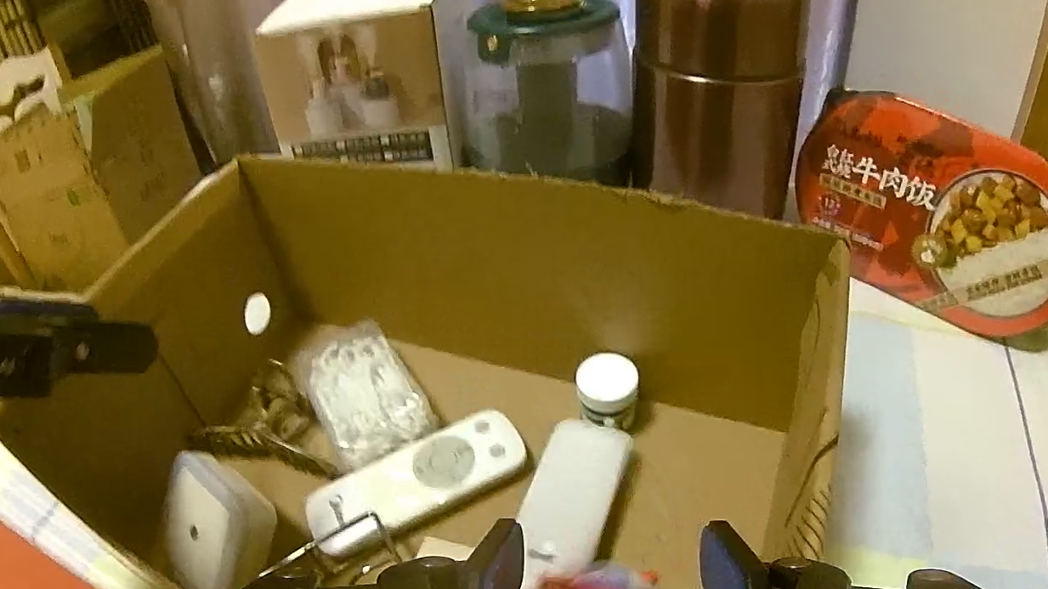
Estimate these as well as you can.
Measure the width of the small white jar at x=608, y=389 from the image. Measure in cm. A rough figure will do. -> About 3 centimeters, judging by the image.
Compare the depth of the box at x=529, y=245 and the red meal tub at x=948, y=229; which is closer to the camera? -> Looks like the box.
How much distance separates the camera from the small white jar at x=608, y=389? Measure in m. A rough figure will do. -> Close to 0.31 meters.
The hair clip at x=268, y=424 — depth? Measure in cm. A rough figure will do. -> Maybe 33 centimeters.
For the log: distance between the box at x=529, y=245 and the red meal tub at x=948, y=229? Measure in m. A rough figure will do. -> Approximately 0.26 meters.
